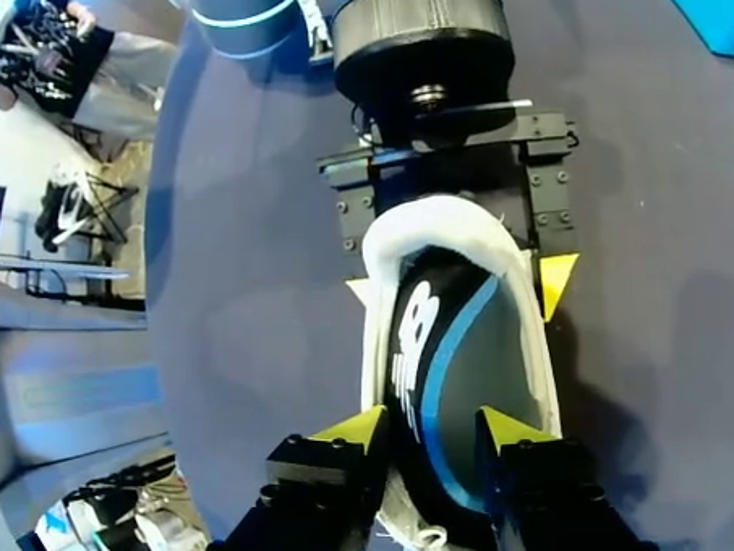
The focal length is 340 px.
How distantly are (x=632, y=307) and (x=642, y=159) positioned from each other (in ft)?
0.338

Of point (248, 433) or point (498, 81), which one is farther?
point (248, 433)

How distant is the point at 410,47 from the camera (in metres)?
0.086

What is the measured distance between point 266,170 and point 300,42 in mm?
151

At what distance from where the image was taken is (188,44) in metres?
0.413

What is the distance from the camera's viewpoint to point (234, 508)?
0.920 feet

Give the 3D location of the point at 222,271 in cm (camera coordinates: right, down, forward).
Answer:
(-13.4, -0.4, 29.6)

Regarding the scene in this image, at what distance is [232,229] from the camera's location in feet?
0.969

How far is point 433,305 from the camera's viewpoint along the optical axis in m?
0.127

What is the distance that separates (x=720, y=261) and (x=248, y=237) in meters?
0.369

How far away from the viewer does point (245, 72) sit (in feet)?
1.066

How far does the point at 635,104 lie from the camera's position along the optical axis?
167 mm

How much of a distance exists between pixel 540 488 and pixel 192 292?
0.334 meters

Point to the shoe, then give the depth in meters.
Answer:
(449, 341), 0.114 meters

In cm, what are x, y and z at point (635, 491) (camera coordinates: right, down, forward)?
(17.6, 15.3, 14.4)

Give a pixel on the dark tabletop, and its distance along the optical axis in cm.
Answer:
(704, 211), 14.2 cm

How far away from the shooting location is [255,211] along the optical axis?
286 mm

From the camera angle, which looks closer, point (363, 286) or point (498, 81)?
point (498, 81)

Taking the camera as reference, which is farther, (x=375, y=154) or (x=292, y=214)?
(x=292, y=214)
